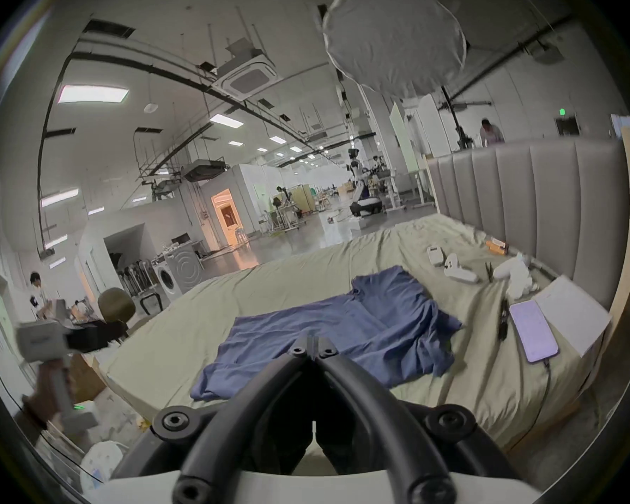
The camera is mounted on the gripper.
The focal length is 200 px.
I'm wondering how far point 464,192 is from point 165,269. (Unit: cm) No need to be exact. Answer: ~336cm
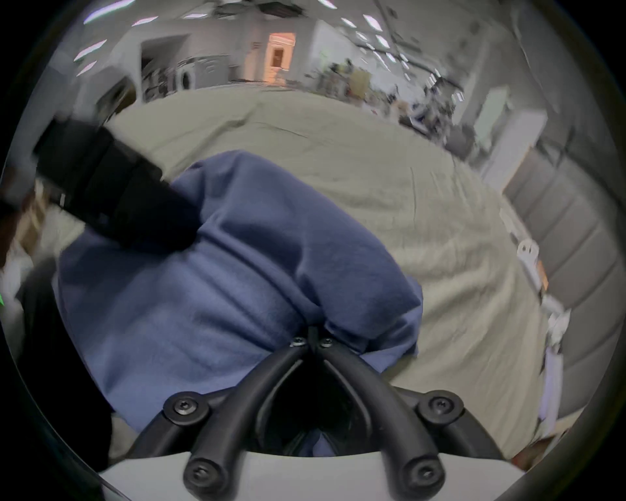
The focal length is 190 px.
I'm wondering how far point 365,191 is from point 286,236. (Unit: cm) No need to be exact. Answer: ~17cm
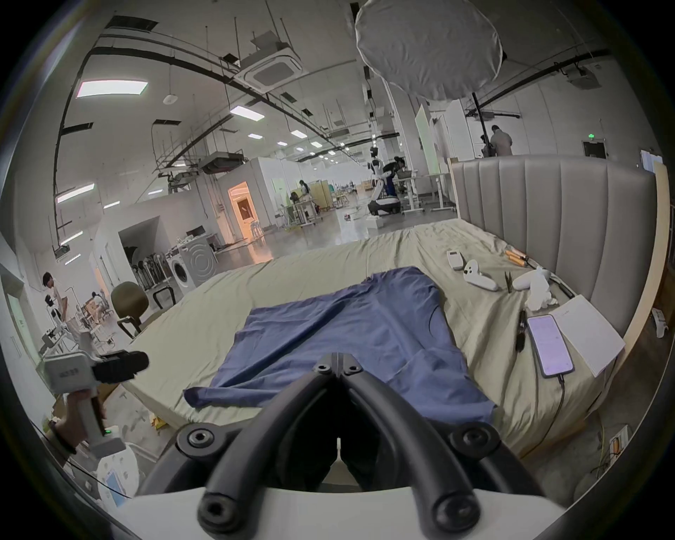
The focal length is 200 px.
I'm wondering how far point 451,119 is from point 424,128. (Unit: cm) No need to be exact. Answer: ~131cm
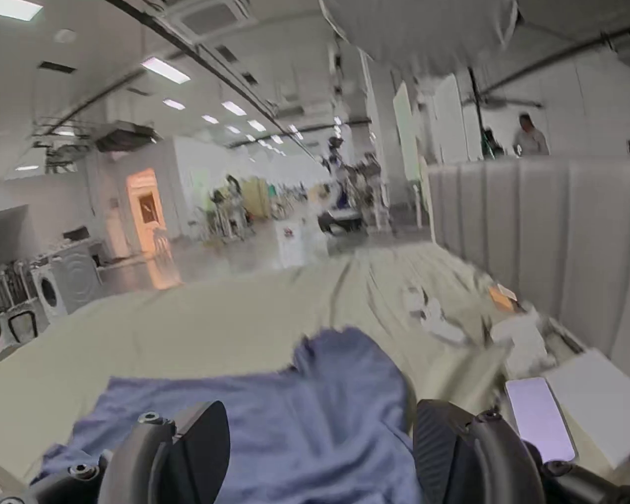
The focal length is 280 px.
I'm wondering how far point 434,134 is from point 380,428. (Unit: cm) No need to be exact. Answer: ~378cm
